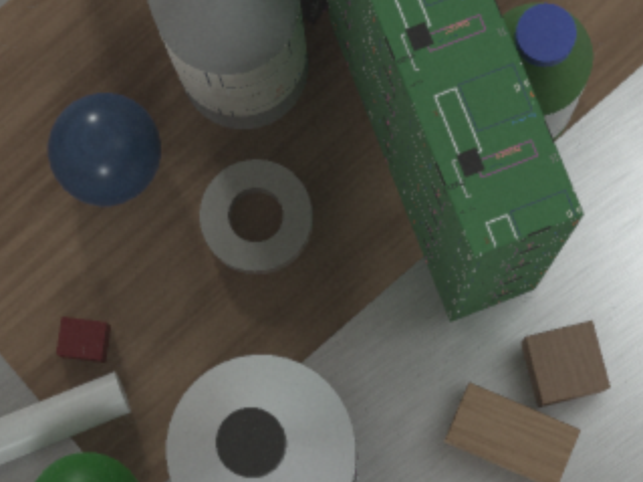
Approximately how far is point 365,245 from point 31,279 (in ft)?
0.645

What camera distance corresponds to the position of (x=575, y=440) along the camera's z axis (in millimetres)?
1184

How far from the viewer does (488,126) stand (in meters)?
0.940

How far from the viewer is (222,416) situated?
94.1cm

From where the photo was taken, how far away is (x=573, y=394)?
1180 mm

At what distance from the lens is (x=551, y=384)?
1181 millimetres

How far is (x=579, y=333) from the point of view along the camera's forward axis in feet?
3.885

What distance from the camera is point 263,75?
3.664 feet

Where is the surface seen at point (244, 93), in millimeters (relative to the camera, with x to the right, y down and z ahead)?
(-42, -80, 1144)

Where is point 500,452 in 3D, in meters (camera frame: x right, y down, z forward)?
(0.100, 0.118, 1.184)

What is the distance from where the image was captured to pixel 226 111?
3.916 feet

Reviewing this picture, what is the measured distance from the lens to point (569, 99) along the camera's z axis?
1.115m

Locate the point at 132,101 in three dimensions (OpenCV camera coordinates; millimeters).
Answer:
(-108, -79, 1201)
